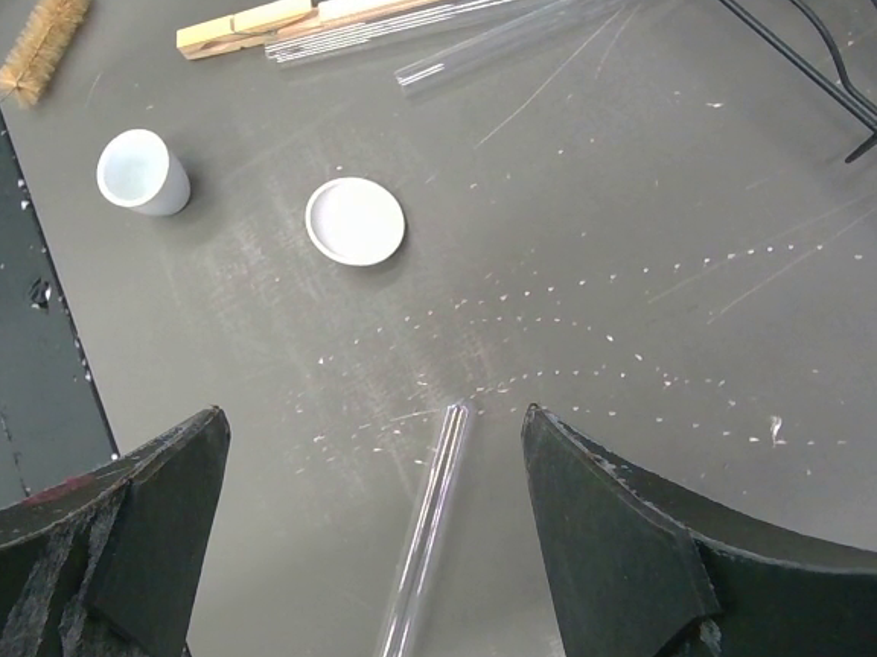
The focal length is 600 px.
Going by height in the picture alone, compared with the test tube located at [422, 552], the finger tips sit higher.
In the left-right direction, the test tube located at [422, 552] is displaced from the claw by 2 cm to the right.
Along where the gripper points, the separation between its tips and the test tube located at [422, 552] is 3 cm.
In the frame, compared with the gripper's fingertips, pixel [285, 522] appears lower.
